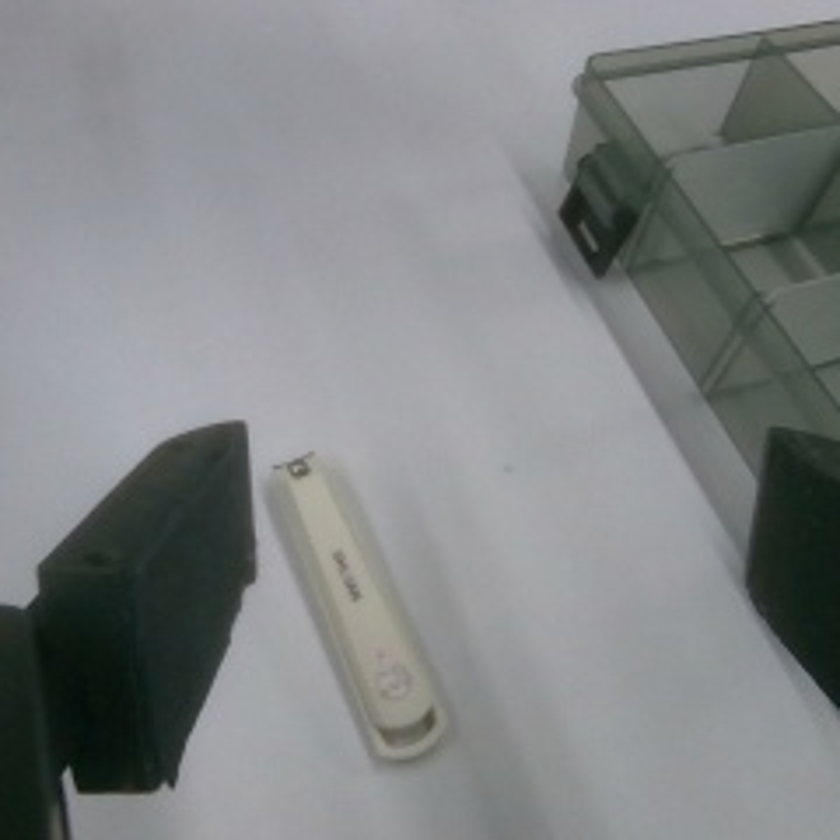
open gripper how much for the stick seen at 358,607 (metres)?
0.02 metres

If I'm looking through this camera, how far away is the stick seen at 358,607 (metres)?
0.16 metres

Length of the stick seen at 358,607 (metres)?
0.07 metres

